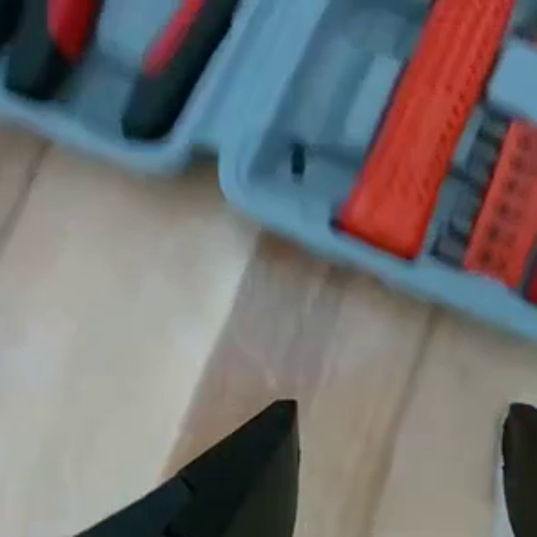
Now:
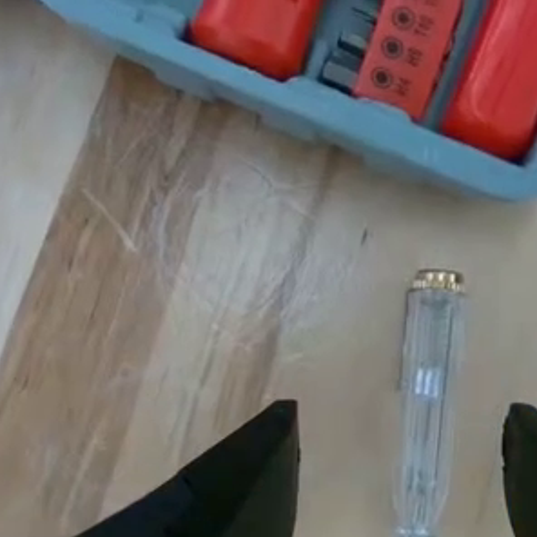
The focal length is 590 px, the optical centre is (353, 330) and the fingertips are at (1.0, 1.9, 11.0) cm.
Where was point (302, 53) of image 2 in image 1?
[422, 236]
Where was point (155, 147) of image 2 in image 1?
[293, 298]
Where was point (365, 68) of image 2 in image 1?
[472, 249]
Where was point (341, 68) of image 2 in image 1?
[451, 243]
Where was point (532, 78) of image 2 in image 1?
out of view
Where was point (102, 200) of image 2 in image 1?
[249, 344]
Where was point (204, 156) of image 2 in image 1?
[332, 307]
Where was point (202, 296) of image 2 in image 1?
[330, 425]
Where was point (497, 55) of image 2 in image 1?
out of view
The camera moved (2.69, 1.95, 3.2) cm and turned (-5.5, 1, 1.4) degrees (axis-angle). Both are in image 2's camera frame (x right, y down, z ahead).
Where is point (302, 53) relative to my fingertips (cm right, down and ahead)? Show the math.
In image 1: (422, 236)
Lens distortion: small
Corrected for the turn = (422, 236) rotated by (5.5, -1, -1.4) degrees = (410, 175)
Disparity in y = 175 - 53 = 122 px
Pixels from centre = 175 - 330 = -155 px
Depth = (focal length * move down - pixels from centre * move ahead) / disparity = (590 * 1.95 - (-155) * 3.2) / 122 = (1150.5 - (-496)) / 122 = 1646.5 / 122 = 13.5 cm
Right of the camera = (x - centre x) * depth / focal length = (302 - 353) * 13.5 / 590 = -1.2 cm
Down from the camera = (y - centre y) * depth / focal length = (53 - 330) * 13.5 / 590 = -6.3 cm
From the fingertips = (right, down, depth) - fingertips = (-1.2, -6.3, 13.5) - (1.0, 1.9, 11.0) = (-2.2, -8.2, 2.5) cm
Is that point where the fingertips would close? no
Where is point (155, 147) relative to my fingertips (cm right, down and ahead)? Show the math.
In image 1: (293, 298)
Lens distortion: small
Corrected for the turn = (293, 298) rotated by (5.5, -1, -1.4) degrees = (280, 242)
Disparity in x = 280 - 155 = 125 px
Pixels from centre = 280 - 353 = -73 px
Depth = (focal length * move right - pixels from centre * move ahead) / disparity = (590 * 2.69 - (-73) * 3.2) / 125 = (1587.1 - (-233.6)) / 125 = 1820.7 / 125 = 14.6 cm
Right of the camera = (x - centre x) * depth / focal length = (155 - 353) * 14.6 / 590 = -4.9 cm
Down from the camera = (y - centre y) * depth / focal length = (147 - 330) * 14.6 / 590 = -4.5 cm
From the fingertips = (right, down, depth) - fingertips = (-4.9, -4.5, 14.6) - (1.0, 1.9, 11.0) = (-5.9, -6.4, 3.6) cm
Is that point where the fingertips would close? no
